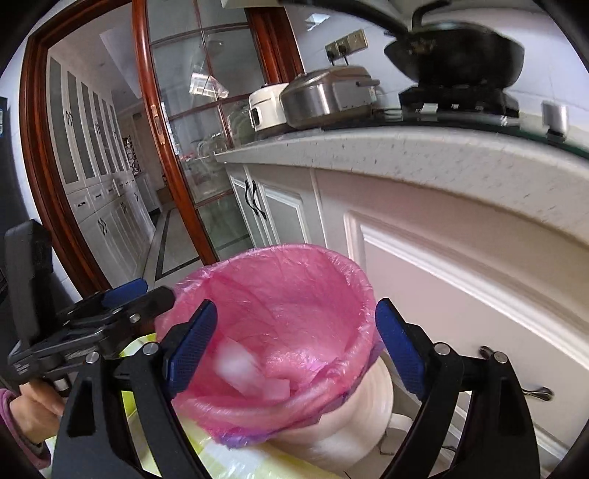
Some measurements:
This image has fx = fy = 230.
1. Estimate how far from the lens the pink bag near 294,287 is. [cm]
32.6 cm
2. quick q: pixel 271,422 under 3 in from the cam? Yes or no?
no
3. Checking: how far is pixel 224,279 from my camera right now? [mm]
304 mm
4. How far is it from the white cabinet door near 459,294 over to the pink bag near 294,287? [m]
0.222 m
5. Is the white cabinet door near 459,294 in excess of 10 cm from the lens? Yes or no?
yes
